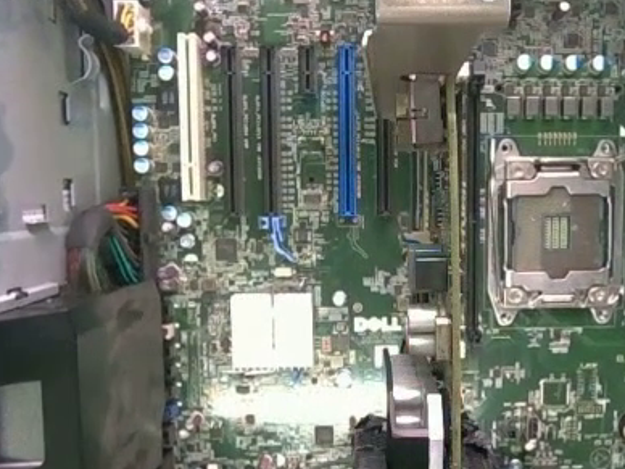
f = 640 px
What is the distance between point 232,192 and point 582,174, measured point to point (meters)? Leave out the unit.
0.191

I need the actual distance from the socket at pixel 559,224 to point 81,336, not the on-screen one. Answer in meters. Leave out the unit.
0.244

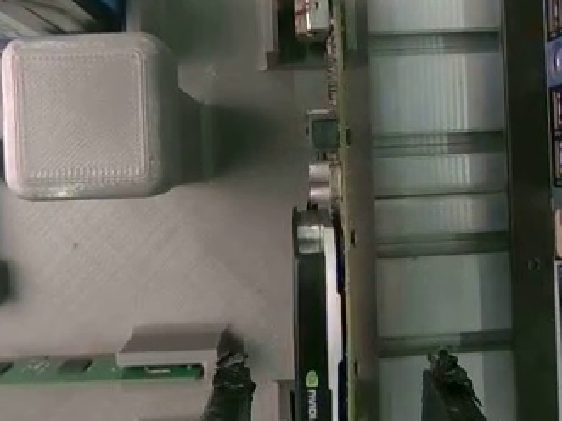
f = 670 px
What is the distance between point 292,68 and the grey block at pixel 90,117, measured point to point (meters)? Leave out the unit.
0.148

I need the actual distance from point 44,226 to point 51,301, not the on-screen one. Answer in meters. Leave out the unit.
0.029

